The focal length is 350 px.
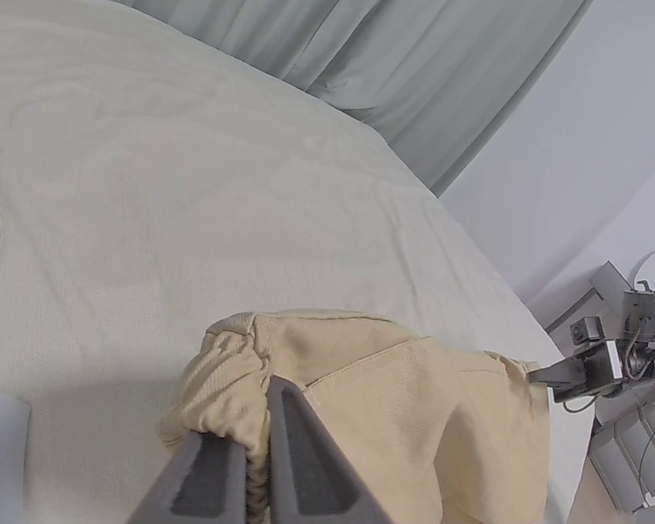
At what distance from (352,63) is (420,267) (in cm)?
102.8

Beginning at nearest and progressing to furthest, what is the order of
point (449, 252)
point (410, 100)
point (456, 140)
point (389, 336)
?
point (389, 336)
point (449, 252)
point (410, 100)
point (456, 140)

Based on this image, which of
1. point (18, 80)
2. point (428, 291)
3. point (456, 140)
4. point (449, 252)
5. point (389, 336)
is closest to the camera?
point (389, 336)

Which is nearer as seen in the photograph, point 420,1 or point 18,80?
point 18,80

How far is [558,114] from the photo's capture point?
1795mm

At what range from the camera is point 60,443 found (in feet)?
0.496

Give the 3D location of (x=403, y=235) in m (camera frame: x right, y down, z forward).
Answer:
(0.164, -0.054, 0.752)

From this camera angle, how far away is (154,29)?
0.732 m

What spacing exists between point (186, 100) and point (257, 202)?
0.871ft

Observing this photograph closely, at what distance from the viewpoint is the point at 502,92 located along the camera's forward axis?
1.790m

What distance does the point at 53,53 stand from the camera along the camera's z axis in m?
0.349

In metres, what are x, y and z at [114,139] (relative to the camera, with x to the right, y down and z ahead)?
(-0.244, -0.139, 0.336)

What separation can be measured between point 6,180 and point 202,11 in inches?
40.18

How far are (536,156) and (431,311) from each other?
6.041 feet

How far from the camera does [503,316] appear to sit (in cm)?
84.2

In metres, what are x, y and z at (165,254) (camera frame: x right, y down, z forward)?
(-0.144, -0.003, 0.292)

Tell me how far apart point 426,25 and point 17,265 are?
1606 millimetres

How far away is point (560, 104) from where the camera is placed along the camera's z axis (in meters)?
1.776

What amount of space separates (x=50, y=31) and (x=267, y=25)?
2.828ft

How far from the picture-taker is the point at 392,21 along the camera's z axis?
1.199 metres

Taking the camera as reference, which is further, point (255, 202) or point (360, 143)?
point (360, 143)

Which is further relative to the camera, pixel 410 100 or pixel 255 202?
pixel 410 100

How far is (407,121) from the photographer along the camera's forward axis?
1.680 metres
